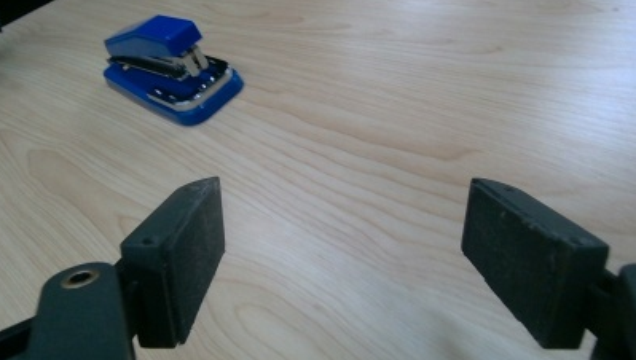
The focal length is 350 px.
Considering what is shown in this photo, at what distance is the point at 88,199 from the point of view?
21.1 cm

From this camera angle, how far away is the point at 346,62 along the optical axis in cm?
25.1

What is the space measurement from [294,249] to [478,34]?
0.651 ft

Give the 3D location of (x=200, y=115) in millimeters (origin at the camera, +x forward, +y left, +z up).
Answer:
(235, 80, 44)

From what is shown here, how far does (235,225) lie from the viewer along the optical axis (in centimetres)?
17.7

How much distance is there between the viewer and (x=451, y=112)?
7.80 inches

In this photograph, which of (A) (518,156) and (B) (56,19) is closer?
(A) (518,156)

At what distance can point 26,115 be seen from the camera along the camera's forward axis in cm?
29.6

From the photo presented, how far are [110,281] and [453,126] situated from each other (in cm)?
17.8

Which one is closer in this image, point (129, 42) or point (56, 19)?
point (129, 42)

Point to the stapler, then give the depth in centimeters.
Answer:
(171, 67), 24.4 centimeters

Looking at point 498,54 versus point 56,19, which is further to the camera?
point 56,19

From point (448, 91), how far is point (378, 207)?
0.310ft

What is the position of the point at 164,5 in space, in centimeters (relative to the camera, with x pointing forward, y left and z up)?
(39.8, 17.7, 20.2)

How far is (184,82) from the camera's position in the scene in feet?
0.794

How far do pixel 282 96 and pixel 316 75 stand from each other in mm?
30

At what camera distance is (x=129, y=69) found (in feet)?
0.914

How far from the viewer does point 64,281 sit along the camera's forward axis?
0.203ft
